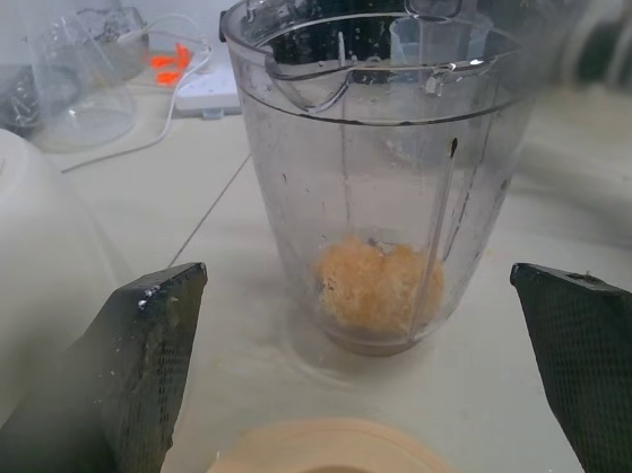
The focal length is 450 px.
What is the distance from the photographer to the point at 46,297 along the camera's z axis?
15.1 cm

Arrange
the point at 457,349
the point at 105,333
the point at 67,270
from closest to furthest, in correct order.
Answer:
1. the point at 105,333
2. the point at 67,270
3. the point at 457,349

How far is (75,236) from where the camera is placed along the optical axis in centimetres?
16.6

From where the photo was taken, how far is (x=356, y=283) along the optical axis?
0.664 feet

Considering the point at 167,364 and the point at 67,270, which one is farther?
the point at 67,270

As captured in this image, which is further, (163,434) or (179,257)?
(179,257)

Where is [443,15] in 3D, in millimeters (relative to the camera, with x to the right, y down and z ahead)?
(62, -107, 214)

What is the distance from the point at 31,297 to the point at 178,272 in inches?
3.64

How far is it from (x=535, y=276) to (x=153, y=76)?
1.998 ft

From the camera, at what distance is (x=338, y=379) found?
0.807ft

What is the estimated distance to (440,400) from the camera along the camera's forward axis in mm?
231

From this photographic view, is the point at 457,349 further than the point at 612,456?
Yes

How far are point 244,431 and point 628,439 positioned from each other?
19.5 cm

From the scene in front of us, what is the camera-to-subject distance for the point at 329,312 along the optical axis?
0.23m

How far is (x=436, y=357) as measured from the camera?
25.2 cm

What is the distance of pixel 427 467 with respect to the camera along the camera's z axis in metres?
0.18

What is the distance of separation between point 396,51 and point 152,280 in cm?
19.8

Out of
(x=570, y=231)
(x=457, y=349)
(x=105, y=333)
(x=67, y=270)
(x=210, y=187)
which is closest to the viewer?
(x=105, y=333)

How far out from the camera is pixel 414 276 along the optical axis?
0.648 ft

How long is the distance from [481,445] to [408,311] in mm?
73

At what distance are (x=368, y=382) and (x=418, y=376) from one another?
28 millimetres

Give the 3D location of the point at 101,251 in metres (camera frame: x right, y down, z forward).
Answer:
(-0.087, 0.006, 0.180)

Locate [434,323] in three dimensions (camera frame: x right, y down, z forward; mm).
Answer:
(65, 47, 242)
